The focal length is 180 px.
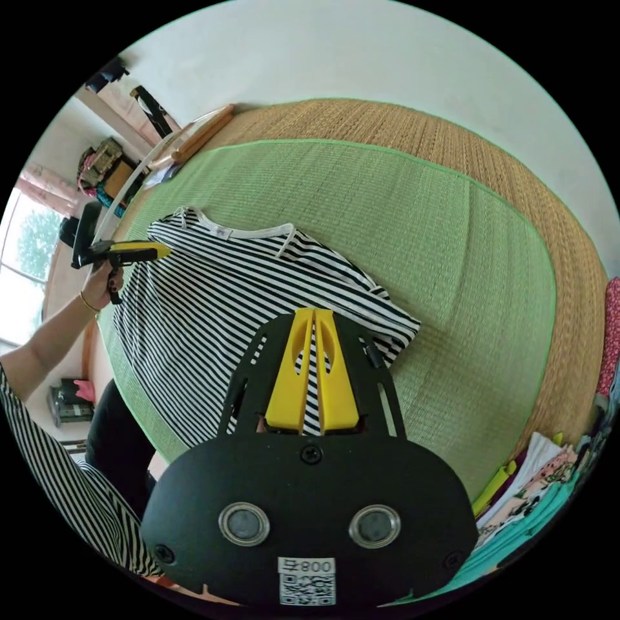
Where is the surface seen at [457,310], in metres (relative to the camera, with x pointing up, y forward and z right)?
(0.005, 0.202, 0.200)

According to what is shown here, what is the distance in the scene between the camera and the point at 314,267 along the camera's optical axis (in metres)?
0.262

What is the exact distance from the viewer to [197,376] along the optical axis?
28.0cm

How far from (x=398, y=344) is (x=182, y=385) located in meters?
0.383

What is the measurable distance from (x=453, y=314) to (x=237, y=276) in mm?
342

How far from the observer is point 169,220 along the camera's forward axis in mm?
398

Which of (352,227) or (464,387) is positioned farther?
(352,227)

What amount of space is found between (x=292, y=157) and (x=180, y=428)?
0.643 m

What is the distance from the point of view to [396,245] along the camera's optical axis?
239 mm

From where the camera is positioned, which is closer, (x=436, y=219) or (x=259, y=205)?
(x=436, y=219)

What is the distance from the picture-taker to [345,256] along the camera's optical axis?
0.842 ft

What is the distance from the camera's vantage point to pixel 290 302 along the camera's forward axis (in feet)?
0.857

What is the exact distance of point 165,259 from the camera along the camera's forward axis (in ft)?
1.200

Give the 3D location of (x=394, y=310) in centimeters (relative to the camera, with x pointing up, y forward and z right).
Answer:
(0.5, 21.1, 10.1)

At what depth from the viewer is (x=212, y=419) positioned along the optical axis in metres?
0.259

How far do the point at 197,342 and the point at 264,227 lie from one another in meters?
0.244

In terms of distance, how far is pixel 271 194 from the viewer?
1.032ft

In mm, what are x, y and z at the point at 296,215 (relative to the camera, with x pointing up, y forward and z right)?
(174, 290, -29)

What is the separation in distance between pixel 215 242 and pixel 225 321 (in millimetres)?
173

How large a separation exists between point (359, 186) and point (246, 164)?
321 millimetres
